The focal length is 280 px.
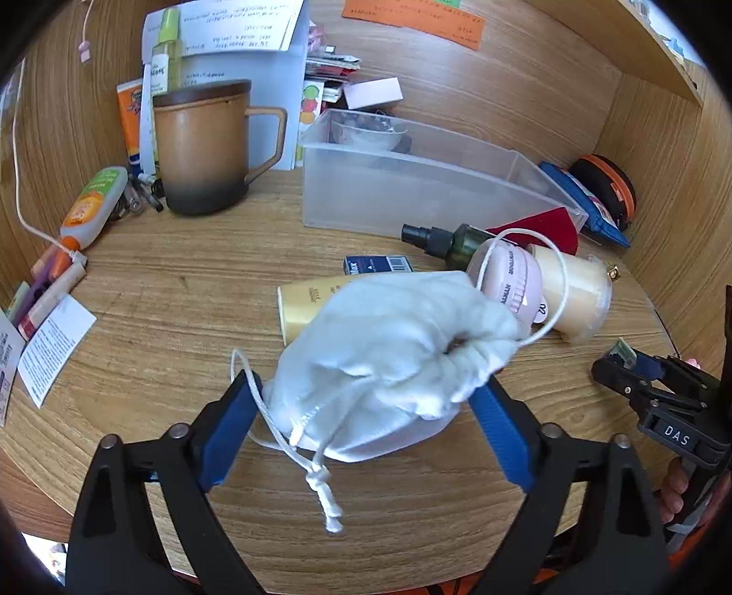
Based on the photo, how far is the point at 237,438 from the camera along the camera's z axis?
0.262ft

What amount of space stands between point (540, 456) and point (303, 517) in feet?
0.309

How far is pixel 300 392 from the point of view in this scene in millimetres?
87

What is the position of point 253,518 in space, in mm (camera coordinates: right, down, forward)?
(-47, 93, 83)

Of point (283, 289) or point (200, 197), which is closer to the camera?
point (283, 289)

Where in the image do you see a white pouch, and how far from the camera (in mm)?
(389, 348), 86 mm

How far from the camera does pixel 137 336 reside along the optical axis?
128mm

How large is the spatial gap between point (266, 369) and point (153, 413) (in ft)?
0.223

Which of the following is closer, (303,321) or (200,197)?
(303,321)

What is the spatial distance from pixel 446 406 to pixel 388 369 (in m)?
0.024

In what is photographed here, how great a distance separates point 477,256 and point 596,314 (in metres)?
0.097

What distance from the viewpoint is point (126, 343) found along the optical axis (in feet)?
0.401

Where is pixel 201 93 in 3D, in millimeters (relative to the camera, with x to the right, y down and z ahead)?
(-119, -147, 137)

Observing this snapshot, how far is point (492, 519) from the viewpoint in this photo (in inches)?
3.70

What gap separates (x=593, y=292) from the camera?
0.451 feet

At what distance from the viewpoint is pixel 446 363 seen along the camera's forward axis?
0.296 feet

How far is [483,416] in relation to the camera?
0.093 meters

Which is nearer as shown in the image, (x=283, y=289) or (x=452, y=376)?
(x=452, y=376)
